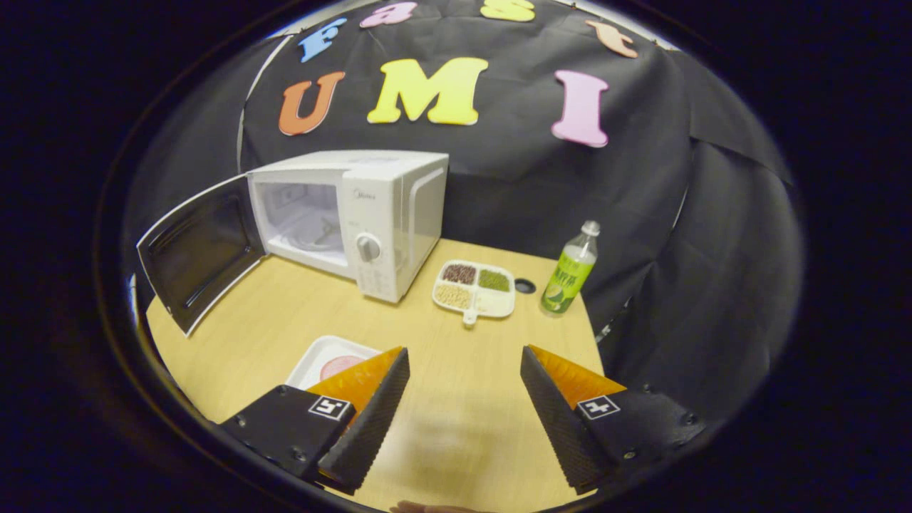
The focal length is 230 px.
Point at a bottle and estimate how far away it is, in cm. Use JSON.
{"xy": [578, 255], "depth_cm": 33.4}
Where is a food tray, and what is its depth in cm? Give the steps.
Pixel: (492, 303)
Edges: (433, 287), (514, 302)
Span in pixels = √((514 − 433)² + (302 − 287)²) = 82 px
Physical span ≈ 16.1 cm
Depth = focal length × physical span / span in pixels = 230 × 16.1 / 82 = 45.2 cm
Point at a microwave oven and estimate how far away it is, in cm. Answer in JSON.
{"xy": [350, 218], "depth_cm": 28.6}
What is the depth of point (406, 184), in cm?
29.5
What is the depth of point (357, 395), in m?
0.081
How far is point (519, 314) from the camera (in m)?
0.409
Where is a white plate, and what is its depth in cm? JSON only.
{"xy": [330, 346], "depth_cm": 28.9}
